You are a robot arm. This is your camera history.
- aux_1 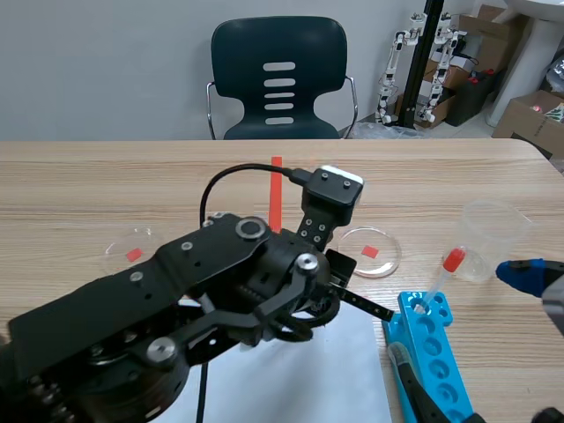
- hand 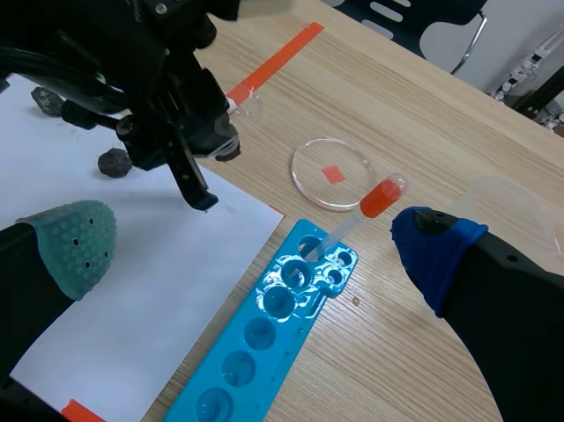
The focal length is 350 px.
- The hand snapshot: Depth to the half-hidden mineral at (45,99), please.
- It's 12 inches away.
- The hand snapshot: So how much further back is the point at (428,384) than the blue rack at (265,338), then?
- About 3 inches further away.
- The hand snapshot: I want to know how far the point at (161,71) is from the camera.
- 6 inches, roughly.
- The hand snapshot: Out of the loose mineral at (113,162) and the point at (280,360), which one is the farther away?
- Probably the loose mineral at (113,162).
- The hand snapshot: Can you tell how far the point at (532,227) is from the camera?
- About 16 inches.
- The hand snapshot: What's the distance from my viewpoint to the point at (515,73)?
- Somewhere near 61 inches.
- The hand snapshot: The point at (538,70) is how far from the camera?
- It's 61 inches away.
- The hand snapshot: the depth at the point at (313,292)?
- 9 inches.
